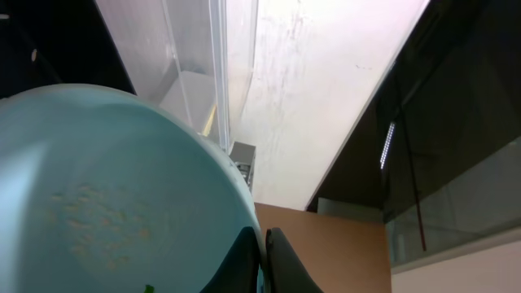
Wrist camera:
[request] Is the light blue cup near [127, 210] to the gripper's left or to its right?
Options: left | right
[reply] left
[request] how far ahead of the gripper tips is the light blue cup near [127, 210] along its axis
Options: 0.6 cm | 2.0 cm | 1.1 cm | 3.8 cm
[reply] 3.8 cm
